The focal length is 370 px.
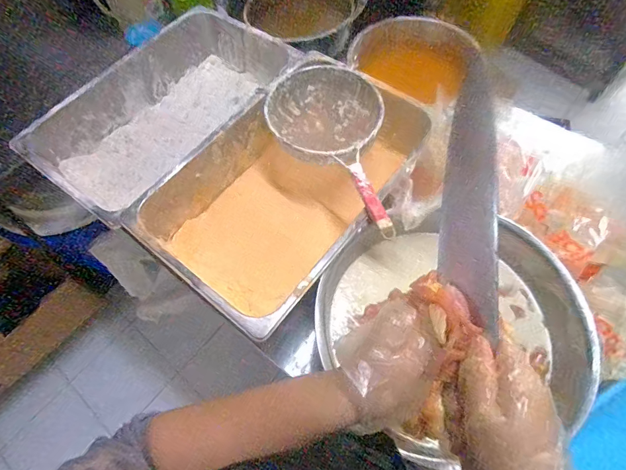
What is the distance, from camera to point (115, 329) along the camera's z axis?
120.4cm

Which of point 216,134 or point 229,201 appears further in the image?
point 229,201

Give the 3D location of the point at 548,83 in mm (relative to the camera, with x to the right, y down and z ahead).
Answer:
(1190, -772, 1900)

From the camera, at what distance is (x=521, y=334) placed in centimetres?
59.2

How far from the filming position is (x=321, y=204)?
75.1 centimetres

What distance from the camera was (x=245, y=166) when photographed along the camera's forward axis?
0.775 metres

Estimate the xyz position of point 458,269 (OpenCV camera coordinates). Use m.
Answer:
(0.118, 0.028, 0.306)

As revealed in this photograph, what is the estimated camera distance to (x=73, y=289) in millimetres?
1119

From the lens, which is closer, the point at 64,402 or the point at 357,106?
the point at 357,106

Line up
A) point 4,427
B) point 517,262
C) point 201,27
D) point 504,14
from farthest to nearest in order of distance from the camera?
point 504,14
point 4,427
point 201,27
point 517,262

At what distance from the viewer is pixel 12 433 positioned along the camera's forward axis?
3.748 feet

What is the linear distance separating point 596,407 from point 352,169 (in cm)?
53.1

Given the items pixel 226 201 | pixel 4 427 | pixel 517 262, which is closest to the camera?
pixel 517 262

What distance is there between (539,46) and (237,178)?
1808mm

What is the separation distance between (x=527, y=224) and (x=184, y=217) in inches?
24.18

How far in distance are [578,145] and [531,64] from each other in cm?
132.1

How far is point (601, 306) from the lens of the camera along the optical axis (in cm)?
65.2

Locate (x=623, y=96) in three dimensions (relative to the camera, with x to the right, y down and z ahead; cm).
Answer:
(157.3, -70.7, 191.9)

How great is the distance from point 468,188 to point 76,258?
1.161m

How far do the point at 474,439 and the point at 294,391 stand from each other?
0.498ft

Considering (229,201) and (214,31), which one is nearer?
(229,201)

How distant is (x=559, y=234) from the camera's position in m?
0.620

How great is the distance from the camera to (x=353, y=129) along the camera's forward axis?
76.1cm
